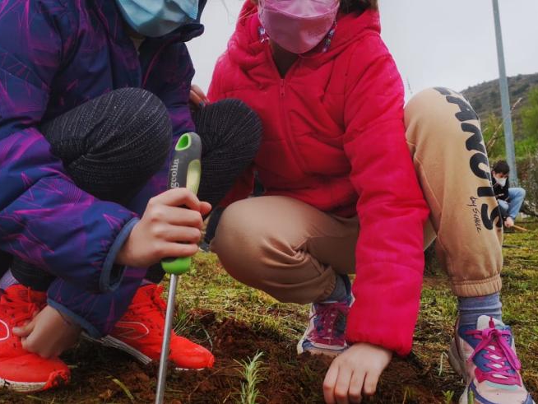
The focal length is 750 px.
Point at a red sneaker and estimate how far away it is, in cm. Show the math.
Location: (150, 333)
Edge pixels: (123, 314), (211, 367)
Size in pixels = √((211 - 123)² + (367 - 314)²) = 103 px
Physical size ≈ 11.9 cm
Distance = focal length · physical size / size in pixels = 750 · 11.9 / 103 = 86.7 cm
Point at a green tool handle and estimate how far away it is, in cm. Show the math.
Location: (183, 179)
Edge pixels: (175, 273), (192, 132)
Size in pixels = √((192 - 175)² + (273 - 132)²) = 142 px
Physical size ≈ 13.0 cm
Distance = focal length · physical size / size in pixels = 750 · 13.0 / 142 = 68.7 cm
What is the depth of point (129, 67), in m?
0.825
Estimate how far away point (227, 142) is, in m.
0.927
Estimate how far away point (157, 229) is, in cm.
63.1
